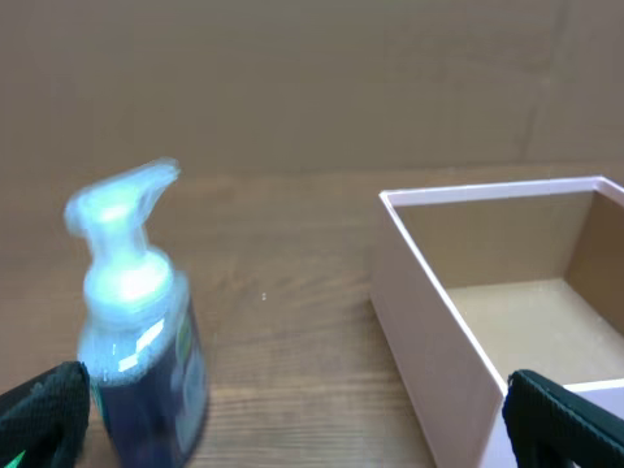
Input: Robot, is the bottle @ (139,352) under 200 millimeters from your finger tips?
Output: yes
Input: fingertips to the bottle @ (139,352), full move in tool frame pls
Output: left: 75 millimeters / down: 63 millimeters / forward: 81 millimeters
